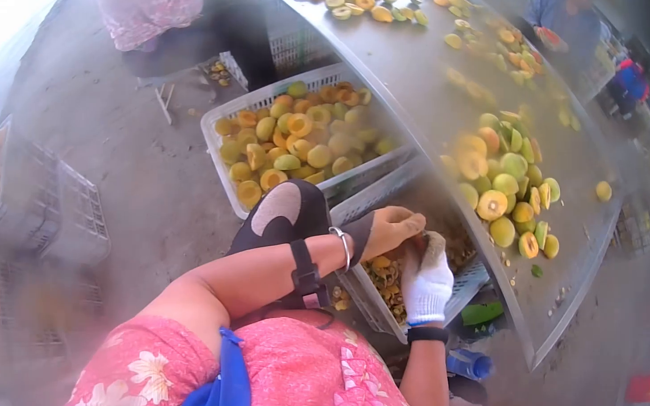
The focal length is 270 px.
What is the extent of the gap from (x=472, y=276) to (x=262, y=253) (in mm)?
580

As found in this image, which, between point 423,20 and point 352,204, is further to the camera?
point 423,20

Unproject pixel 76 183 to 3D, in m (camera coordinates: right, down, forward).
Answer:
(-0.864, -0.091, 0.661)

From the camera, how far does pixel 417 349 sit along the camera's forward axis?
0.357 meters

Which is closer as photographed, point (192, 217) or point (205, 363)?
point (205, 363)

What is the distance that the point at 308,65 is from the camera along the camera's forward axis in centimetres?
109.0

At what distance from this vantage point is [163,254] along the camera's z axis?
0.768 metres

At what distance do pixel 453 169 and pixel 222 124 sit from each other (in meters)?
0.610

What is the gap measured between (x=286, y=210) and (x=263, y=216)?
0.129 feet

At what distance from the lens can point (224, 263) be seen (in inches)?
12.78

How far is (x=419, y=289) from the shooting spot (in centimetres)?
38.0

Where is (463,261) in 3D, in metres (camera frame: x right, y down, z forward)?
(0.459, 0.181, 0.801)

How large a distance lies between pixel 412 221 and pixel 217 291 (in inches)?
11.41

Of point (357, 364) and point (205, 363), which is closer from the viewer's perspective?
point (205, 363)

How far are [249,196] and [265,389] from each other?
0.508 meters

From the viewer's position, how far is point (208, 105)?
98.5cm

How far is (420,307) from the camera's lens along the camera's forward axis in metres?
0.374

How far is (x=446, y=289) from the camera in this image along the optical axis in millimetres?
392

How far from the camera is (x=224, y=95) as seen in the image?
1017 mm

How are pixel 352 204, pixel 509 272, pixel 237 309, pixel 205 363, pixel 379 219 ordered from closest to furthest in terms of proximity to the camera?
pixel 205 363 → pixel 237 309 → pixel 379 219 → pixel 509 272 → pixel 352 204

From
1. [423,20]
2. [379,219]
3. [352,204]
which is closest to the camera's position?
[379,219]

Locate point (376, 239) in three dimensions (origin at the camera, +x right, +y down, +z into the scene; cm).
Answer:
(7.3, 5.0, 37.7)

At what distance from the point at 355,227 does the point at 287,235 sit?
12.0 centimetres
